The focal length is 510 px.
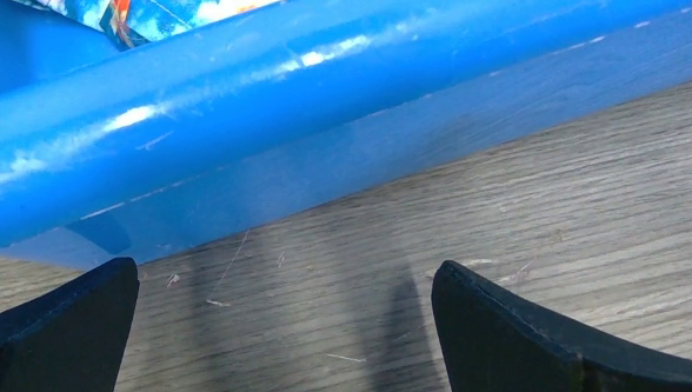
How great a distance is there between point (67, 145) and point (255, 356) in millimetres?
120

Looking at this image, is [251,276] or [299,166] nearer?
[299,166]

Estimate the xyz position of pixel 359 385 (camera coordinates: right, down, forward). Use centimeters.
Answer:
(0.4, 6.1, 16.4)

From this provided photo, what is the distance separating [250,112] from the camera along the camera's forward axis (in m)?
0.07

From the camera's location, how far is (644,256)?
0.604ft

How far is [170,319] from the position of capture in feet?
0.55

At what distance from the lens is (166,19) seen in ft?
0.55

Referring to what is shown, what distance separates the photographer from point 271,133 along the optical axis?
0.07 meters

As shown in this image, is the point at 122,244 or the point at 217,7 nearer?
the point at 122,244

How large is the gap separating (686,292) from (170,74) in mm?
185

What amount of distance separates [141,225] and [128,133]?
0.214ft

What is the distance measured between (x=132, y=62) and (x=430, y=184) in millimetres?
138

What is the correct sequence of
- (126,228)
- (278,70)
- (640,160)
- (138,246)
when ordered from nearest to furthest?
(278,70), (126,228), (138,246), (640,160)

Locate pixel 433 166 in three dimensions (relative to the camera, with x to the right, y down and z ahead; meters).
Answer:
(0.031, -0.011, 0.189)

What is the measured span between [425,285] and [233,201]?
0.08 meters

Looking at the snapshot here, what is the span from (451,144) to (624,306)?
8.3cm

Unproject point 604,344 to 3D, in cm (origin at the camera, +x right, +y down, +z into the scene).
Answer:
(4.3, 2.5, 8.9)

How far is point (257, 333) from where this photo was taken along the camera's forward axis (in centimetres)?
16.8

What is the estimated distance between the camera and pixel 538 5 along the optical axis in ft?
0.23

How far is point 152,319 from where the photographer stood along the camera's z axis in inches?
6.62

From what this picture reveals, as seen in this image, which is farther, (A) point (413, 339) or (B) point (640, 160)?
(B) point (640, 160)

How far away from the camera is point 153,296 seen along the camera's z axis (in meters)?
0.17

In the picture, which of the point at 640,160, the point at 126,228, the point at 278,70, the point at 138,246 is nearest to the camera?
the point at 278,70
